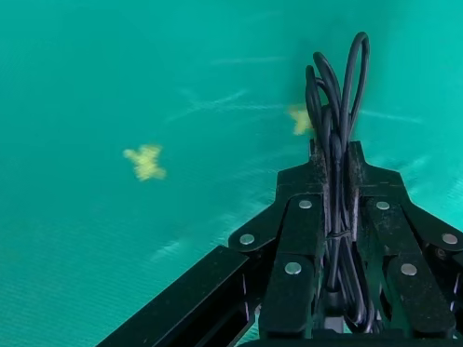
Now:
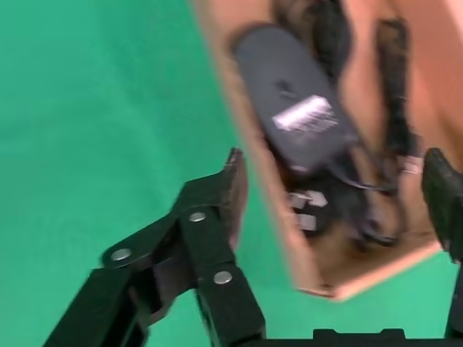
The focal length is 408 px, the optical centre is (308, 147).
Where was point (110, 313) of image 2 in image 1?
on the gripper
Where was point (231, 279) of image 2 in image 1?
on the gripper
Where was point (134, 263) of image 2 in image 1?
on the gripper
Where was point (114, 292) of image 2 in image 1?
on the gripper
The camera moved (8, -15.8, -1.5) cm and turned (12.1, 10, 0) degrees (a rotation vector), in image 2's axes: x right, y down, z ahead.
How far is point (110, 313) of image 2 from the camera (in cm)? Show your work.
In image 1: it moves with the camera, so can't triangulate
Depth ≈ 8.1 cm
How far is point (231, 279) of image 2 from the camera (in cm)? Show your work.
In image 1: it moves with the camera, so can't triangulate
Depth ≈ 8.8 cm
